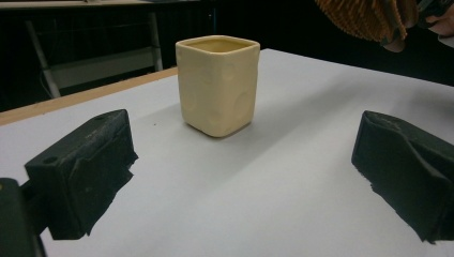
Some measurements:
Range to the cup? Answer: 25.4 centimeters
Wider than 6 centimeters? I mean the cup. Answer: yes
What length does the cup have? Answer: 13.9 centimeters
